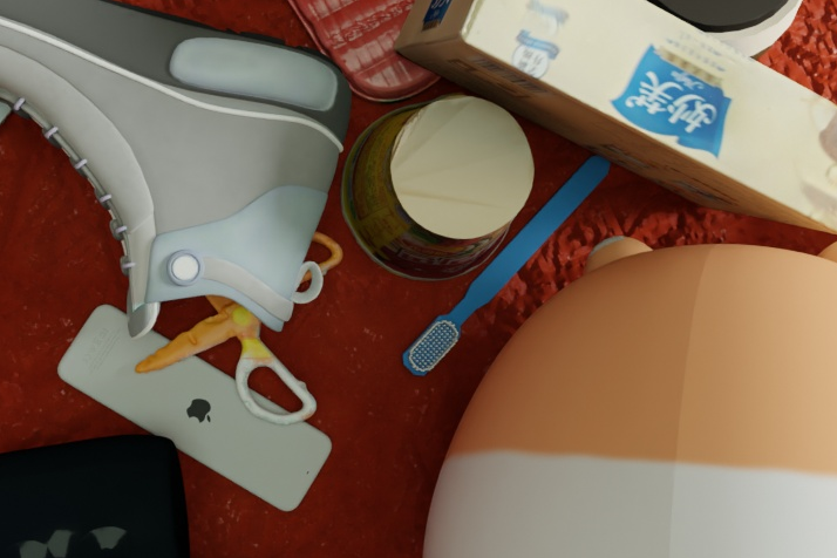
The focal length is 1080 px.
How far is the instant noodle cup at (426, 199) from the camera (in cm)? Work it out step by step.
Edge pixels: (340, 186), (533, 184)
Physical size ≈ 9.8 cm
Apparent size = √((533 − 340)² + (186 − 184)²) = 193 px
Distance = focal length × physical size ÷ apparent size = 1080 × 9.8 ÷ 193 = 54.8 cm
